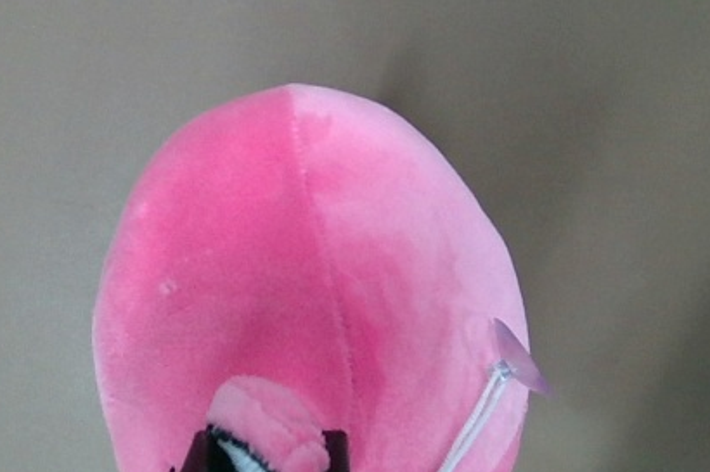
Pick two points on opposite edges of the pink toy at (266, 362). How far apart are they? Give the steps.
True size ≈ 12.5 cm
Opposite edges: (115, 450), (494, 232)
Apparent size = sqrt((494 - 115)^2 + (450 - 232)^2) = 437 px
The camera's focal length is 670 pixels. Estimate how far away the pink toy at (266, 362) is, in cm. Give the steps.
Depth = focal length * true size / apparent size = 670 * 12.5 / 437 = 19.2 cm
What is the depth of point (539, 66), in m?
0.542
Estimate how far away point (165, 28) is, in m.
0.515
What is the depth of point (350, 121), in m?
0.197
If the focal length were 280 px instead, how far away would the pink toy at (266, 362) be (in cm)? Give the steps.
Depth = focal length * true size / apparent size = 280 * 12.5 / 437 = 8.0 cm
